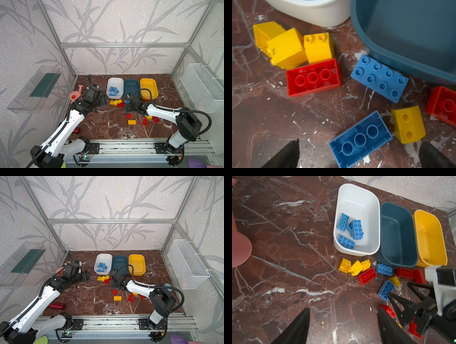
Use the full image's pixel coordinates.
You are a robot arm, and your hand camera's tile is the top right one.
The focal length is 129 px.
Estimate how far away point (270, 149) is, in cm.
16.7
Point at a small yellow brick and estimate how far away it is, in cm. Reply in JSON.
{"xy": [409, 124], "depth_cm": 13.6}
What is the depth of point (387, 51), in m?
0.114
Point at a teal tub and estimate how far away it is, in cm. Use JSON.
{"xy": [417, 69], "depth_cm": 11.0}
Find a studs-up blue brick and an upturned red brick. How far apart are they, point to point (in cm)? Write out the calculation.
Studs-up blue brick: at (378, 77), depth ≈ 15.7 cm
Upturned red brick: at (313, 76), depth ≈ 16.5 cm
Offset in the image plane ≈ 8.2 cm
Depth offset = 16.5 − 15.7 = 0.8 cm
Distance = √(offset in the image plane² + depth offset²) = √(8.2² + 0.8²) = 8.2 cm
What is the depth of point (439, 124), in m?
0.160
